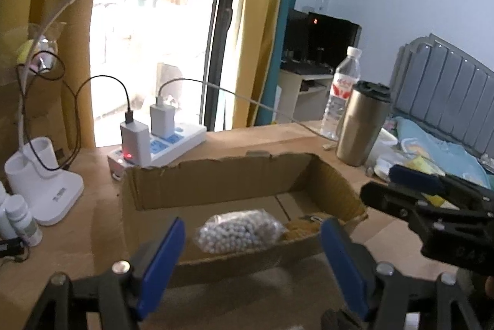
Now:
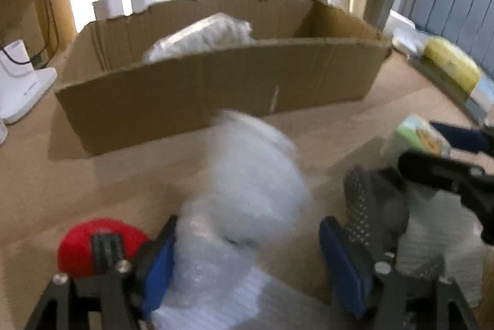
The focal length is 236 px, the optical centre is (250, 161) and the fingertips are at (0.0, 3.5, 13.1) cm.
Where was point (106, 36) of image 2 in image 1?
[141, 182]
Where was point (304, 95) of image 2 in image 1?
[299, 255]
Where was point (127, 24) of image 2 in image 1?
[160, 176]
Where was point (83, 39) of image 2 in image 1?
[125, 190]
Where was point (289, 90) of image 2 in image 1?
[288, 256]
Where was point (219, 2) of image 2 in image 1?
[238, 164]
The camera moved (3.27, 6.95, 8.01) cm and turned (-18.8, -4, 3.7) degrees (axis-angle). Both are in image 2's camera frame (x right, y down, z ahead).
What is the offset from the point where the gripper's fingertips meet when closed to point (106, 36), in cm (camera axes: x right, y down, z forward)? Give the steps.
Same point in image 1: (141, 182)
Lens distortion: too large to triangulate
Depth ≈ 17.4 cm
Right of the camera ≈ -14.0 cm
Down from the camera ≈ -12.2 cm
From the fingertips = (right, down, depth) − fingertips = (-14.0, -12.2, 17.4) − (0.0, 3.5, 13.1) = (-14.0, -15.7, 4.3) cm
Between the fingers? no
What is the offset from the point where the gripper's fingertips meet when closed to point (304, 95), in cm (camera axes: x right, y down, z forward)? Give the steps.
Same point in image 1: (299, 255)
Lens distortion: too large to triangulate
Depth ≈ 17.9 cm
Right of the camera ≈ 4.3 cm
Down from the camera ≈ -5.3 cm
From the fingertips = (right, down, depth) − fingertips = (4.3, -5.3, 17.9) − (0.0, 3.5, 13.1) = (4.3, -8.8, 4.8) cm
Between the fingers? no
